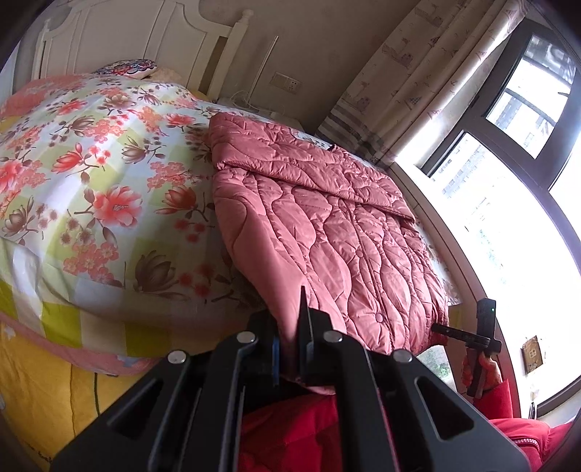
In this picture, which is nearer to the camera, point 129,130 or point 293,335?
point 293,335

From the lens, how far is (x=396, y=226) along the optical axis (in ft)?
1.545

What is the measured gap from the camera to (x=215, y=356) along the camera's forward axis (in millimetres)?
67

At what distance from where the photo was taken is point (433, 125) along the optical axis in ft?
2.937

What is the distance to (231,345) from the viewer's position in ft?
0.241

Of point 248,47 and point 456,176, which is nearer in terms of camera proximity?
point 248,47

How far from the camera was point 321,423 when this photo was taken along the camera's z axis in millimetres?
203

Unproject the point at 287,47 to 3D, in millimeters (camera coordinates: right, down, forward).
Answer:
(-14, -1082, 920)

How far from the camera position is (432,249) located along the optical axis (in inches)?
23.31

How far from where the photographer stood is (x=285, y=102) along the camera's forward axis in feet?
3.943

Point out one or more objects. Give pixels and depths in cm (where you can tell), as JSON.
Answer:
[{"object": "bed", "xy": [32, 391]}, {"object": "floral duvet", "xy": [94, 174]}, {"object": "white headboard", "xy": [145, 32]}, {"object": "bright window", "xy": [508, 217]}, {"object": "patterned curtain", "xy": [406, 84], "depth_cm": 73.0}, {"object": "pink quilted jacket", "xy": [326, 225], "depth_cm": 34.6}]

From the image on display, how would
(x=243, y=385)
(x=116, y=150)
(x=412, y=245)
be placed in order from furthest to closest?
(x=412, y=245) → (x=116, y=150) → (x=243, y=385)

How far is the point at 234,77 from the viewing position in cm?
100.9

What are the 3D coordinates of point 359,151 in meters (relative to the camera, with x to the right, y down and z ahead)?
(0.337, -0.426, 0.995)

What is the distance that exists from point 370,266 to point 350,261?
36 mm

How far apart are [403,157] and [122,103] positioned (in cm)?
122.9

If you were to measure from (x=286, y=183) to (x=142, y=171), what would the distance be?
0.784ft

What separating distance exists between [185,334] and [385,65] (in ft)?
4.307
